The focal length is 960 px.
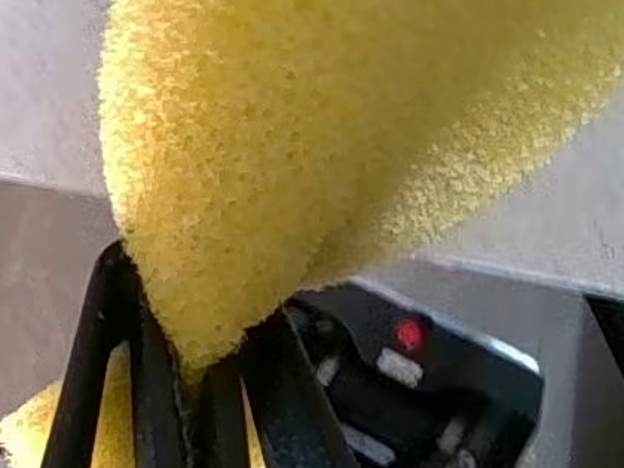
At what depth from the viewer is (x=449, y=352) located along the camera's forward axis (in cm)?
104.8

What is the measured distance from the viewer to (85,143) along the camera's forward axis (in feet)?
1.256

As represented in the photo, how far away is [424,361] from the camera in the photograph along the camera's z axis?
1068 millimetres

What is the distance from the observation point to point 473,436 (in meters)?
1.091

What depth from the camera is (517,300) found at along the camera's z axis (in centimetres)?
99.7

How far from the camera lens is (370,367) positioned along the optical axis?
1104 millimetres

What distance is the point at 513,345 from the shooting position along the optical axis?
1013 mm

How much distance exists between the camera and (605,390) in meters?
1.002

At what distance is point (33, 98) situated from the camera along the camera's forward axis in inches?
15.28
